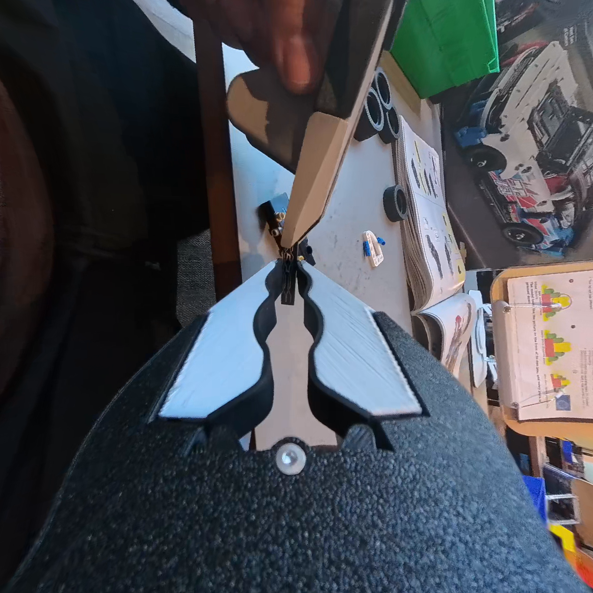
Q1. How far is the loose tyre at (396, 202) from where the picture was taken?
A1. Looks like 12.1 in.

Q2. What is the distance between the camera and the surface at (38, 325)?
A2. Roughly 6.0 in.

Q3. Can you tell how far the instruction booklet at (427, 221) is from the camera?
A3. That's 14.1 in.

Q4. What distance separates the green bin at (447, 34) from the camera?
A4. 12.6 in, roughly.

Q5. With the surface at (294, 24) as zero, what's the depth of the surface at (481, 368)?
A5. Depth difference is 22.3 in.

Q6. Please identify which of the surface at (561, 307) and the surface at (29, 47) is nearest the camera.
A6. Should be the surface at (29, 47).

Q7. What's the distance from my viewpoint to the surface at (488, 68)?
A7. The camera is 14.5 in from the surface at (488, 68).

